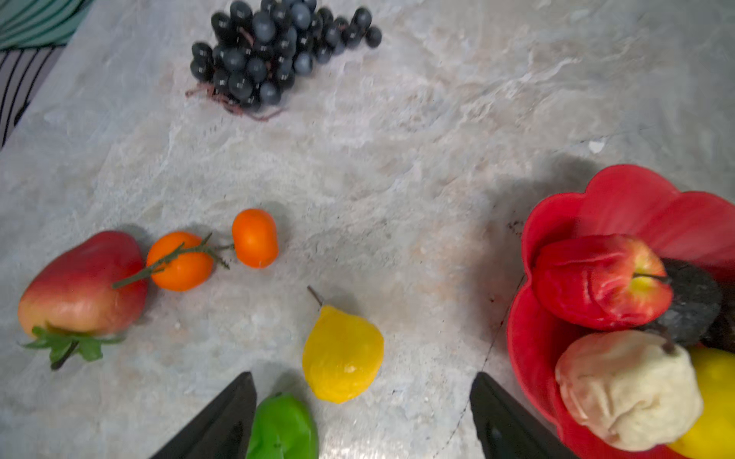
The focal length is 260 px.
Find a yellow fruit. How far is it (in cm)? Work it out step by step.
Location: (343, 349)
Opposite edges: (305, 344), (377, 372)
Span in pixels = sqrt((377 - 305)**2 + (372 - 344)**2) = 77 px
Real span ~ 5.1 cm
Depth = focal length * real span / span in pixels = 260 * 5.1 / 77 = 17.2 cm
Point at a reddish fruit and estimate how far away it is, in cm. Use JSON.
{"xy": [601, 285], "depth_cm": 16.9}
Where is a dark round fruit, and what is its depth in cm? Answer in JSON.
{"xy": [373, 37], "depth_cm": 27.5}
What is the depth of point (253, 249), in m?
0.187
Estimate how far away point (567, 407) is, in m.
0.195
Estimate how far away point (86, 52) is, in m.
0.252
